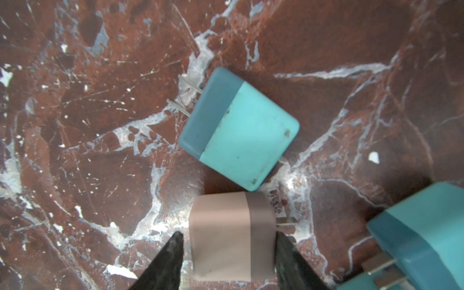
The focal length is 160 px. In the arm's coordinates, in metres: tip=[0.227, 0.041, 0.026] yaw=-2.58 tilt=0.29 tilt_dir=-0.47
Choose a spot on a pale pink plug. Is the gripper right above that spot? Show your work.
Pale pink plug: at (220, 220)
Where the gripper would land: (223, 239)
Offset right in the picture ~ -0.001 m
Offset up in the picture ~ 0.015 m
Picture right, in the arm's axes = (cos(yaw), sin(yaw)) = (cos(-2.58), sin(-2.58)) = (-0.846, -0.533)
Picture up, in the arm's axes = (-sin(yaw), cos(yaw)) = (0.533, -0.846)
Move = offset right * picture right + offset up * picture up = -0.001 * (-0.846, -0.533) + 0.015 * (0.533, -0.846) = (0.009, -0.012) m
Goal = tip + move = (0.227, 0.041) + (0.009, -0.012) = (0.236, 0.029) m
Distance to move = sqrt(0.009**2 + (-0.012)**2) = 0.015 m
Lined up (within 0.02 m)? 0.015 < 0.02, so yes
